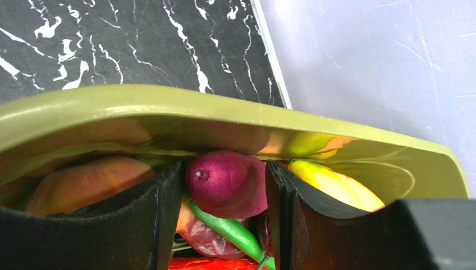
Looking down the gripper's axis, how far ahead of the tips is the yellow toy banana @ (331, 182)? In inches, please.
Still 0.9 in.
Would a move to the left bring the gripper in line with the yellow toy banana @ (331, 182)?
No
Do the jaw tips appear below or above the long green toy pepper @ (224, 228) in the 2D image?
The jaw tips appear above the long green toy pepper @ (224, 228) in the 2D image.
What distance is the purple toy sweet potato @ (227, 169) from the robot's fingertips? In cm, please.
It's 1.5 cm.
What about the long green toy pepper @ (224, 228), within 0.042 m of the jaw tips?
No
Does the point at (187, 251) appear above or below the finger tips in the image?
The point at (187, 251) appears below the finger tips in the image.
